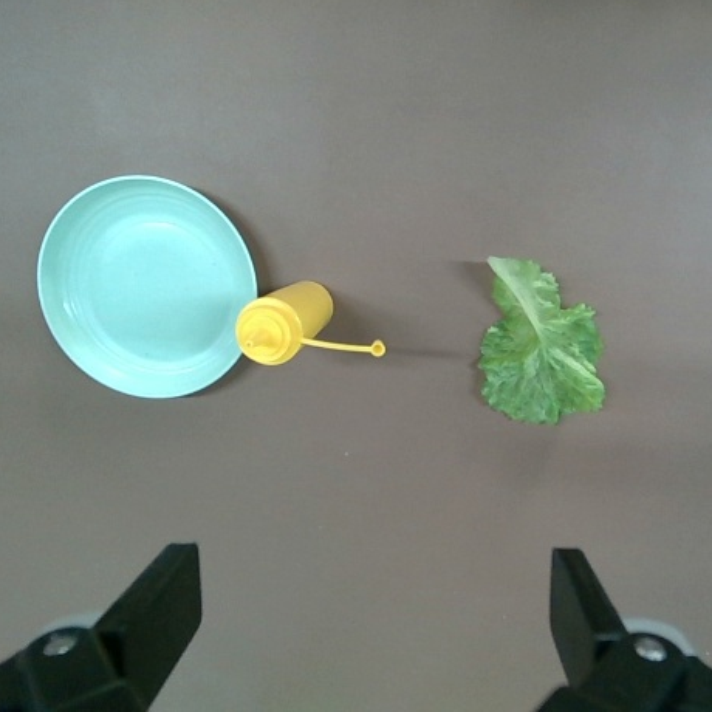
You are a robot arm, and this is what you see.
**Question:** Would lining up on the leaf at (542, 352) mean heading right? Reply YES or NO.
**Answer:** YES.

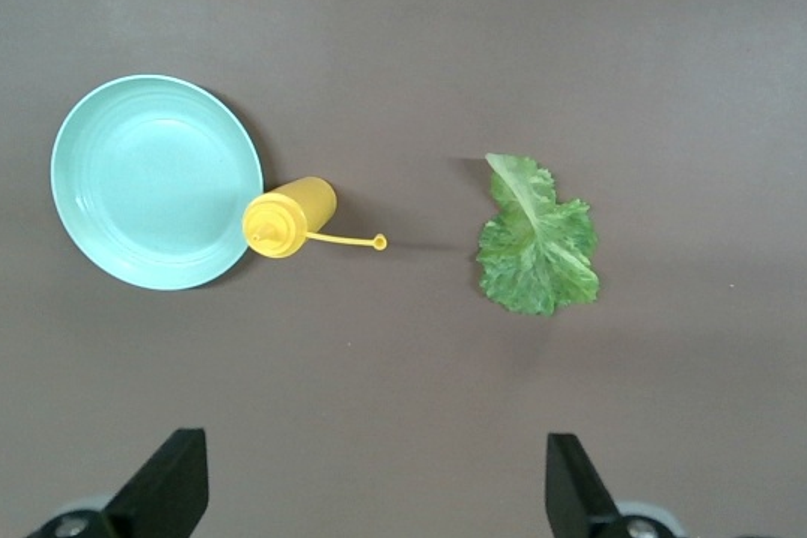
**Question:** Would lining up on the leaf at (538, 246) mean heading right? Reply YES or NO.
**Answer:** YES.

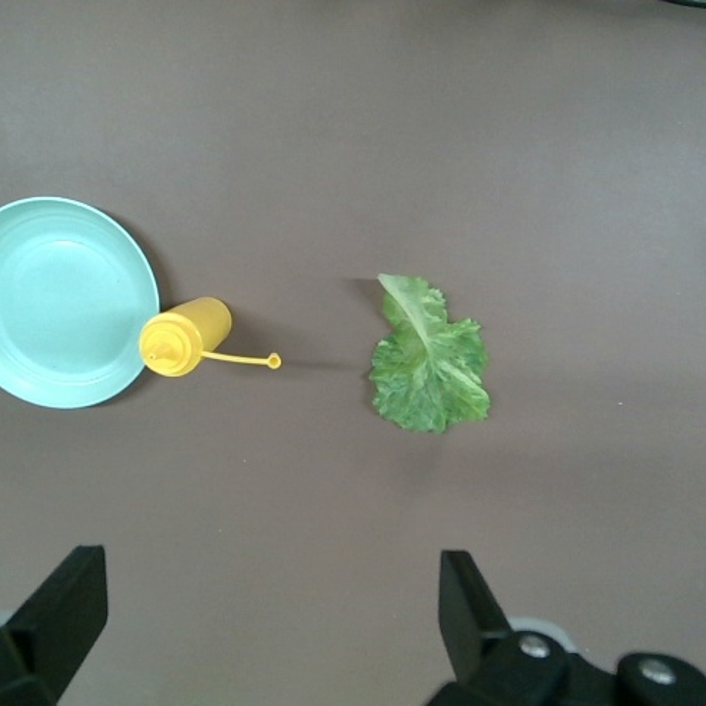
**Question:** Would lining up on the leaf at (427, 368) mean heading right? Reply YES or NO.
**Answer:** YES.

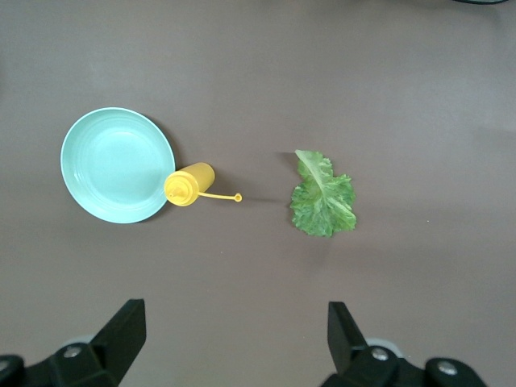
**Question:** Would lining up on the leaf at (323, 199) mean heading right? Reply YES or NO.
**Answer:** YES.

